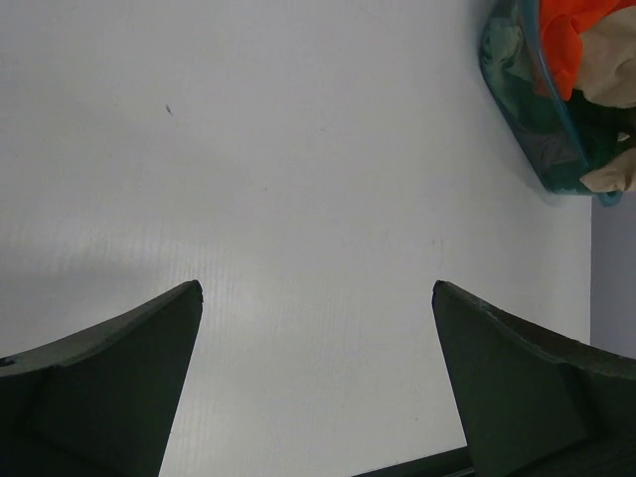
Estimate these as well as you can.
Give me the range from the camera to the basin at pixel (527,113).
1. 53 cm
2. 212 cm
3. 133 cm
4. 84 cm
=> 1
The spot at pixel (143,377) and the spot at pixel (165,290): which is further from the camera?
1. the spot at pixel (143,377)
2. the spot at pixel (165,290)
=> 2
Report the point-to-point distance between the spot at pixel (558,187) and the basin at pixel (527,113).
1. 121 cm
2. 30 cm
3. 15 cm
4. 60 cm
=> 3
